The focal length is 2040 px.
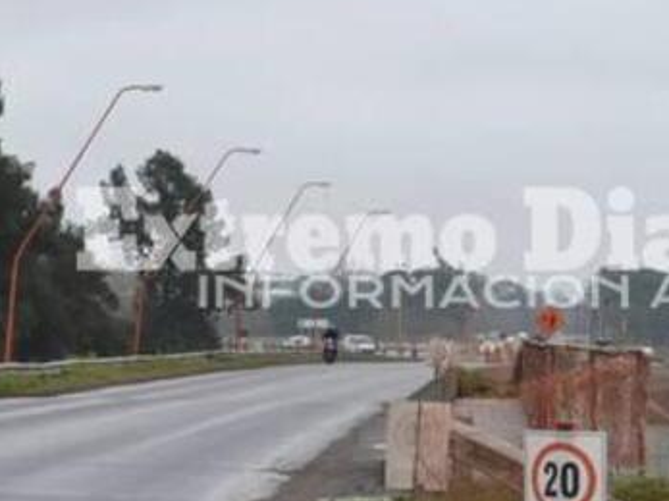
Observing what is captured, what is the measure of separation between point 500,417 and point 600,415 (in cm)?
441

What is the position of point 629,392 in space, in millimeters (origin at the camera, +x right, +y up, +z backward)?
(3828, -1842, -26360)

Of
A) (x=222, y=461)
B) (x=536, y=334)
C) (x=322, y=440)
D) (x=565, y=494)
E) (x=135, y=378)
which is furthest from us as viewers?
(x=135, y=378)

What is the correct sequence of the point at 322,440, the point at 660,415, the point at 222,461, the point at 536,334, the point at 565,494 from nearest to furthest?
the point at 565,494, the point at 222,461, the point at 322,440, the point at 536,334, the point at 660,415

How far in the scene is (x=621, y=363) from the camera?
2665cm

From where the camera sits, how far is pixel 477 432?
18379mm

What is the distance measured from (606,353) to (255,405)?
54.4ft

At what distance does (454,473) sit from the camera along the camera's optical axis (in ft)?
62.0

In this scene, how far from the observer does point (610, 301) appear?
64.0 meters

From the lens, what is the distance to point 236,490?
21704mm

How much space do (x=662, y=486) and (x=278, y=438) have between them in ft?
37.7

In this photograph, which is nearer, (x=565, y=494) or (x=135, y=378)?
(x=565, y=494)

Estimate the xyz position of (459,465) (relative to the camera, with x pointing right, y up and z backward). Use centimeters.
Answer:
(115, -198, -1873)

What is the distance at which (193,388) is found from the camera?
180 feet

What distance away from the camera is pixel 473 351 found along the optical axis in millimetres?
59928

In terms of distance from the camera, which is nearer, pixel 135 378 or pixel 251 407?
pixel 251 407

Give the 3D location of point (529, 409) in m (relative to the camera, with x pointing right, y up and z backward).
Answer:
(2.85, -2.33, -29.77)

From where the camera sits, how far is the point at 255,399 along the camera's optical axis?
46.3 m

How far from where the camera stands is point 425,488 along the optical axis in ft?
64.5

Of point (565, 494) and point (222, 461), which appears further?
point (222, 461)

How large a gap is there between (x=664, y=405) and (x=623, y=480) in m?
32.0

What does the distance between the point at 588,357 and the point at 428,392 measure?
34.1 feet

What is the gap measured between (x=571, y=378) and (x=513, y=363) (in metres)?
15.8
